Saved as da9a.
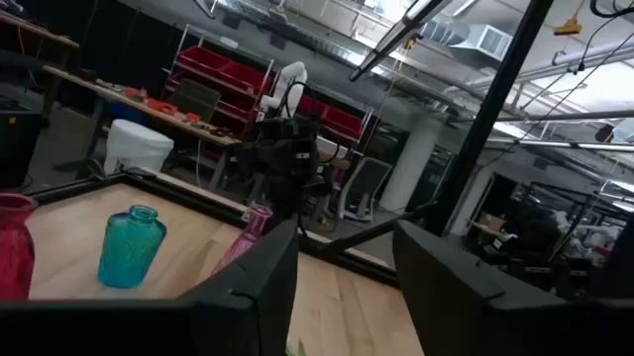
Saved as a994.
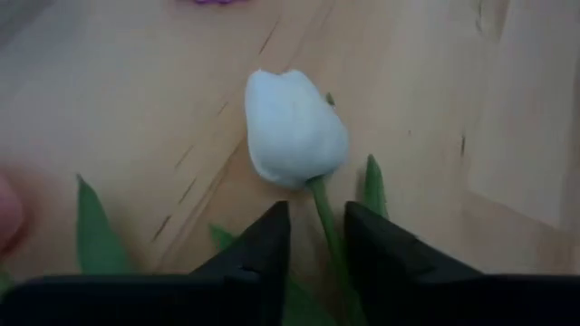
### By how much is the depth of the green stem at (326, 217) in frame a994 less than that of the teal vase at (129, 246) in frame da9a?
289 mm

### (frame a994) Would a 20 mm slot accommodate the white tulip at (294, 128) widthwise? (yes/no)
no

